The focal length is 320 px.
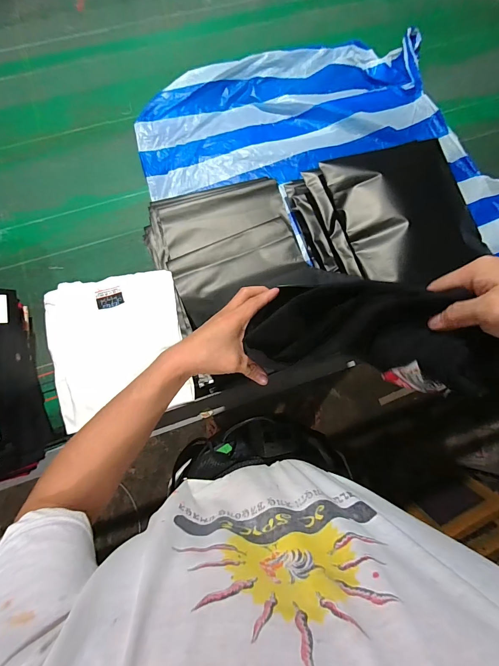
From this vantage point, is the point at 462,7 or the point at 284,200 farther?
the point at 462,7

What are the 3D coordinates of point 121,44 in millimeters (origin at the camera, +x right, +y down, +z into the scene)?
(-299, -672, 713)

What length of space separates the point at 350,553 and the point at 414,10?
3.777ft

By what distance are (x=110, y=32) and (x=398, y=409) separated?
1.611 metres

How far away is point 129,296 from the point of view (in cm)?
58.9

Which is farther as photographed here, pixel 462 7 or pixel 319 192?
pixel 462 7

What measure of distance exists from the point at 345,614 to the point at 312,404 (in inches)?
48.64

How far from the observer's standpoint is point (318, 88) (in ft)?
2.361

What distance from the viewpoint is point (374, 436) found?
1.445m

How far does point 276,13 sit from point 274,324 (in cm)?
90.4

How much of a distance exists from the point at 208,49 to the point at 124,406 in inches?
34.76

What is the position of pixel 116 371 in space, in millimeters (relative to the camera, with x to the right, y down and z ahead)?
(-248, 70, 579)

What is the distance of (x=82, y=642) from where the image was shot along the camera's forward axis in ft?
0.670

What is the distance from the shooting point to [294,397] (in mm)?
1435

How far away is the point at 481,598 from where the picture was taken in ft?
0.820

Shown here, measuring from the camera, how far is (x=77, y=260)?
63.2 centimetres

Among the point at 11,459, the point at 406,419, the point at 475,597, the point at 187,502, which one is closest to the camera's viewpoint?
the point at 475,597

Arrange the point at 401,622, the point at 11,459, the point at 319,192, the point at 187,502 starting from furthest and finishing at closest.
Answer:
1. the point at 319,192
2. the point at 11,459
3. the point at 187,502
4. the point at 401,622

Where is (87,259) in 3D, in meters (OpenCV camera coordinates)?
(-0.333, -0.151, 0.633)

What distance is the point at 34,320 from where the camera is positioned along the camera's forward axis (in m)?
0.593

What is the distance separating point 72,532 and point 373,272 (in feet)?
1.710

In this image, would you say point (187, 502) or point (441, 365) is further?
point (187, 502)

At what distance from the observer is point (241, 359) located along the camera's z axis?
0.409 metres
